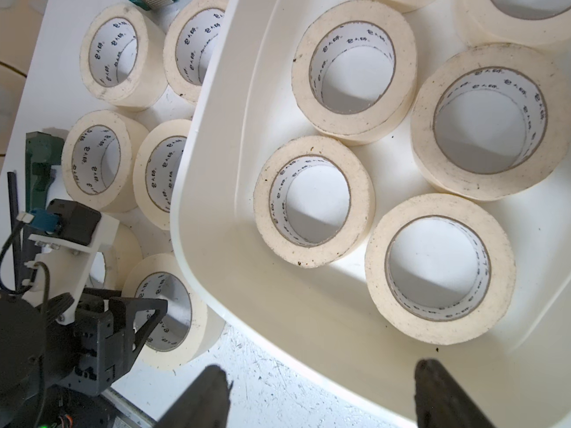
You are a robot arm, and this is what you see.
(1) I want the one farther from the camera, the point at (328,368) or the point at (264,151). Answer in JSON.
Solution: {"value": "point at (264,151)"}
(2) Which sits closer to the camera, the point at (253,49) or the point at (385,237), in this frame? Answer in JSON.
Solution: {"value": "point at (385,237)"}
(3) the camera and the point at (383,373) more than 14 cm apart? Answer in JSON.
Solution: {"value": true}
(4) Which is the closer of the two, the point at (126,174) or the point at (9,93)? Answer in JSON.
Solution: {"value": "point at (126,174)"}
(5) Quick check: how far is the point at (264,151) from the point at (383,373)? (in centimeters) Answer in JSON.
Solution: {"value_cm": 23.1}
